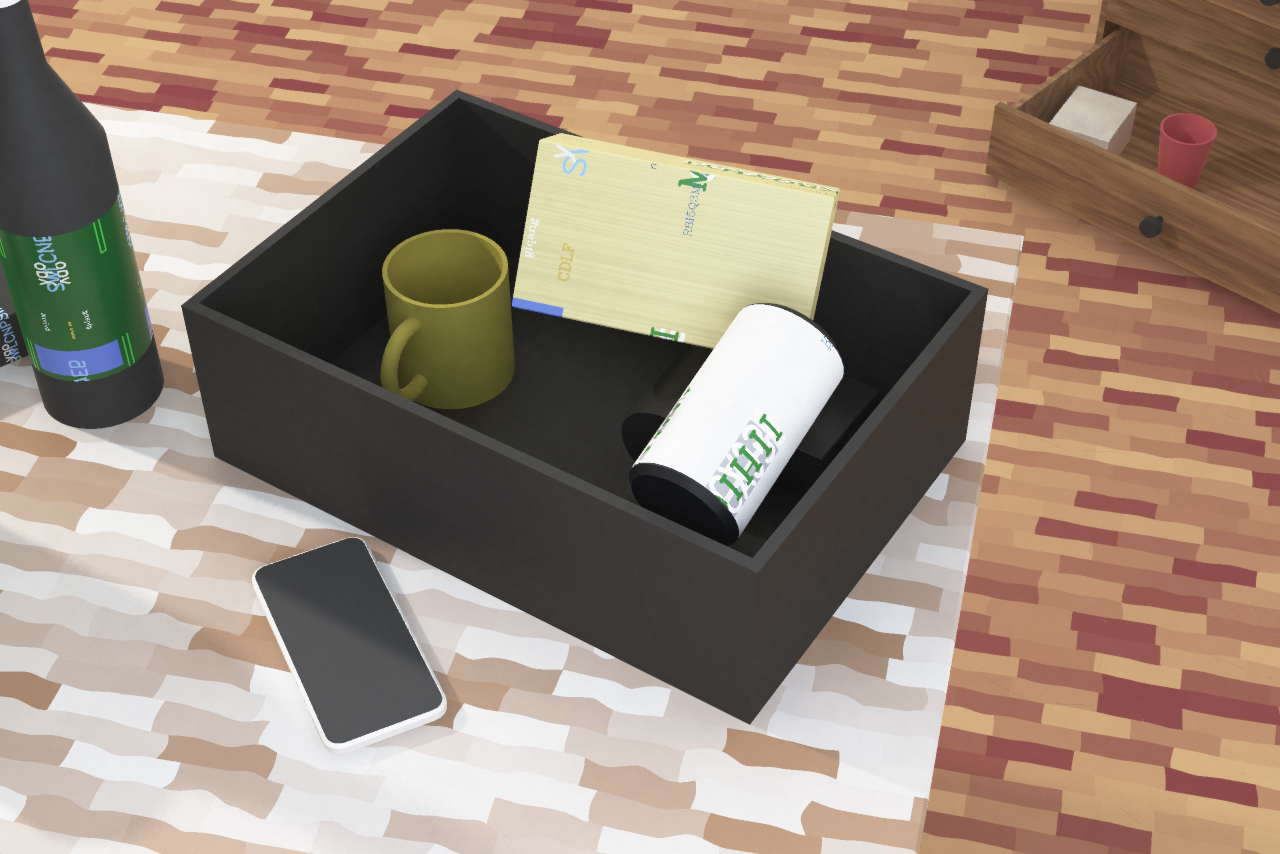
### What distance separates the mug @ column 448, row 336 from the camera (millimetres)?
1161 millimeters.

### How much distance separates the camera from the can @ column 738, row 422 (millimetres)?
983 millimeters.

### How much distance separates the camera from the box @ column 666, row 240 (millimetres)?
1067 millimeters.

